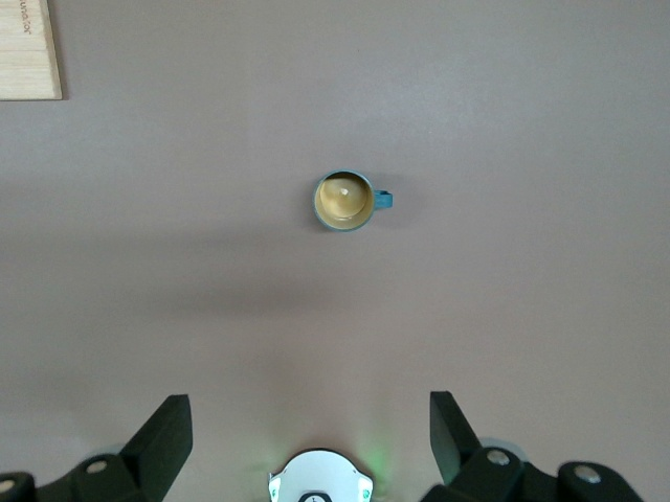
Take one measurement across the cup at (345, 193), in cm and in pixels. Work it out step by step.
True size ≈ 9.3 cm
Opposite edges: (331, 171), (365, 223)
Size in the image = √((365 - 331)² + (223 - 171)²) = 62 px
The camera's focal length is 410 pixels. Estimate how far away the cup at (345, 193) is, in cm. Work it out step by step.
Distance = focal length × true size / size in the image = 410 × 9.3 / 62 = 61.5 cm
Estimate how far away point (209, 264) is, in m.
0.649
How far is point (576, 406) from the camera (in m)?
0.684
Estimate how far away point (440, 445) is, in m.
0.139
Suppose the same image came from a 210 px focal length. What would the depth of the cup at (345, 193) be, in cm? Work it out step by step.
Distance = focal length × true size / size in the image = 210 × 9.3 / 62 = 31.5 cm
